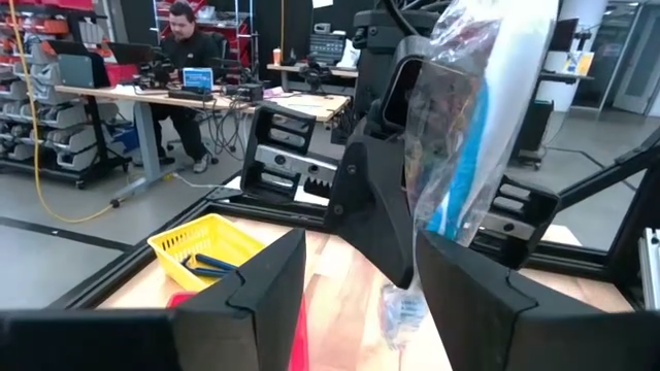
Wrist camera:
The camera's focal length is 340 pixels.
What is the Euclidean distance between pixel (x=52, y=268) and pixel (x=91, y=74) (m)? 1.22 m
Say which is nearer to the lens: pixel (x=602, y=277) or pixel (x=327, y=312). pixel (x=327, y=312)
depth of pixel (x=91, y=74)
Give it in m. 2.12 m
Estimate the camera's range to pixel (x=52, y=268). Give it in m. 1.70 m
